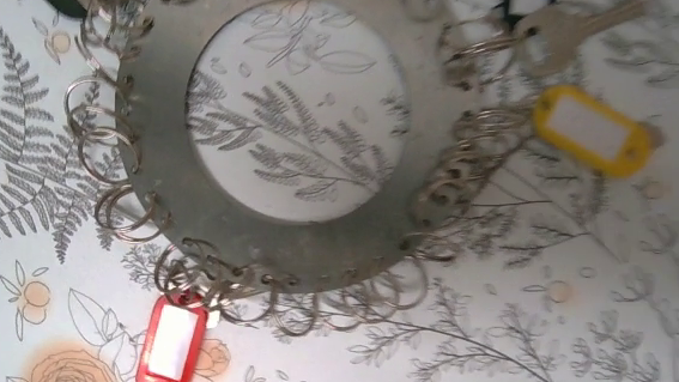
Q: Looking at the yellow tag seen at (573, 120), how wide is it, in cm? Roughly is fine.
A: 2 centimetres
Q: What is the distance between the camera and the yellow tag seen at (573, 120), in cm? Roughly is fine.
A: 18 centimetres
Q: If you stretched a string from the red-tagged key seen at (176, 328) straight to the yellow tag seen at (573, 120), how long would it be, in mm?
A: 175 millimetres
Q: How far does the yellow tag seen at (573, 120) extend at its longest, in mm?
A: 49 millimetres
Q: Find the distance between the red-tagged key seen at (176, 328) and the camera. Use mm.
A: 186 millimetres
